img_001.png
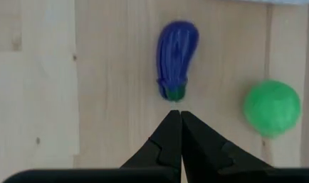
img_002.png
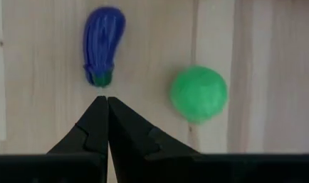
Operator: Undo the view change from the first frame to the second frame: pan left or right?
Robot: Left.
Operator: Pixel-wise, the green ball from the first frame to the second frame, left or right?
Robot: Left.
